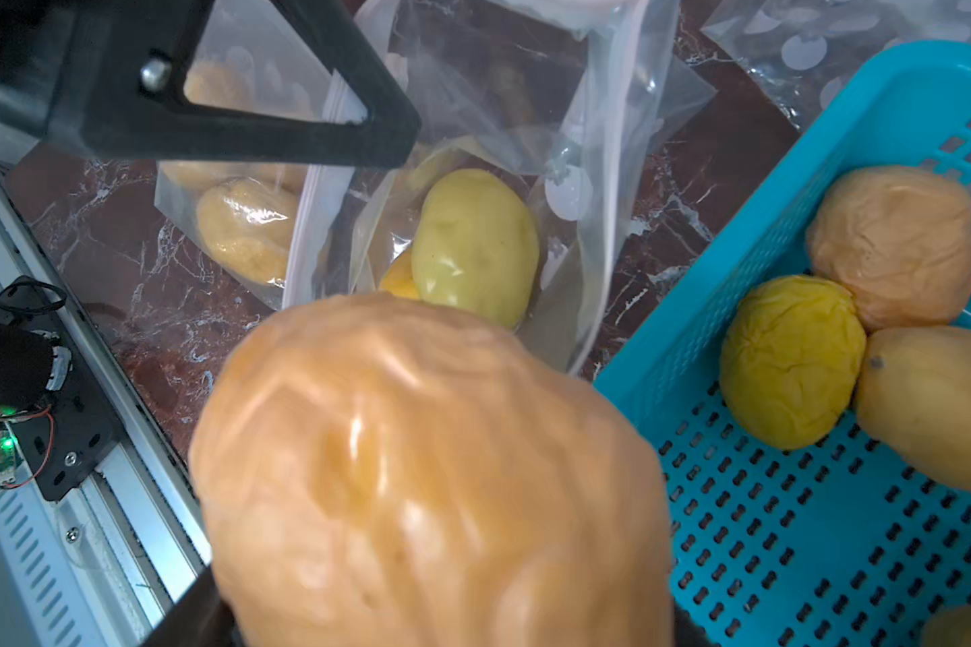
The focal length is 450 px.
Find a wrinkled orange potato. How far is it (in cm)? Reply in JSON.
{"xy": [429, 489], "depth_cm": 5.5}
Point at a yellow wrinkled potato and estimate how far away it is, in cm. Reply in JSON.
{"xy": [245, 211], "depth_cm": 30.9}
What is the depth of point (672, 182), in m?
0.33
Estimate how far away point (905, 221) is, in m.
0.22
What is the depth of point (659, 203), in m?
0.32
